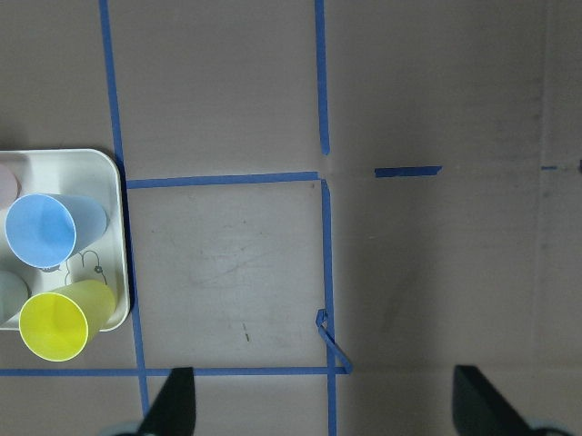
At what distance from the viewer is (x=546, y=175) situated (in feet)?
1.524

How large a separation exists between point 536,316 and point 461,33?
33.2 cm

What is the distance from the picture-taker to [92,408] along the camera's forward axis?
0.546 meters

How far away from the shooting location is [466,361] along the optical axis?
50.4 centimetres

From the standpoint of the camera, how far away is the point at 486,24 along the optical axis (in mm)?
444

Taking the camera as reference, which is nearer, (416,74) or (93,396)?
(416,74)

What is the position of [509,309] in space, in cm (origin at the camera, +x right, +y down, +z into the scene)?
(25.1, 10.7, 49.0)

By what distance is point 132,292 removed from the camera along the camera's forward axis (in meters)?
0.518

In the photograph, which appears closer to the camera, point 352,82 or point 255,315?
point 352,82

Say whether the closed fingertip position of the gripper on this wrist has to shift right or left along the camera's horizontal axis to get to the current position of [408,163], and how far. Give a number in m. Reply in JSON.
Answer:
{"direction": "right", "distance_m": 0.116}

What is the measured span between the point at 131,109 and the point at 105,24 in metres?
0.096

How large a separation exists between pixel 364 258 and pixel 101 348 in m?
0.349

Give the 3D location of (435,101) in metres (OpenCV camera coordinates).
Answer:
(0.153, -0.127, 0.460)

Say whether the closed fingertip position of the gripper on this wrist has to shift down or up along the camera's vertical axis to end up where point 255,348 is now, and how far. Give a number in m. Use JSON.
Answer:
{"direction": "down", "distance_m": 0.103}

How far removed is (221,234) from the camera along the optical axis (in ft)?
1.636

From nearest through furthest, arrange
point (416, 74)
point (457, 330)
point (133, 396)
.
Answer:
point (416, 74) < point (457, 330) < point (133, 396)

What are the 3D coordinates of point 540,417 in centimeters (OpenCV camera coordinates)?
(29.9, 24.3, 50.8)

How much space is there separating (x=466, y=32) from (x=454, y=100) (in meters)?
0.071

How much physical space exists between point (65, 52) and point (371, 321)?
0.472 meters

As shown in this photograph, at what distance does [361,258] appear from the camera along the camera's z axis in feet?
1.614

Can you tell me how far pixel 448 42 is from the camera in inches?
17.69

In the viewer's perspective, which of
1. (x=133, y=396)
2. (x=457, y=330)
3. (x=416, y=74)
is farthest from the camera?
(x=133, y=396)

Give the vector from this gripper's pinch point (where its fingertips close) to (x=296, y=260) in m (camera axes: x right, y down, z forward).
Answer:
(-0.010, -0.008, 0.337)

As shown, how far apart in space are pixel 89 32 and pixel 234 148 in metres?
0.207

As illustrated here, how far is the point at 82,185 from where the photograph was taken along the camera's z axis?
1.636 feet

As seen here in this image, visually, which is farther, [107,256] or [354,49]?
[107,256]

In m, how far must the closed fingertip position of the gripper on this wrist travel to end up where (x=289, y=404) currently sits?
0.407
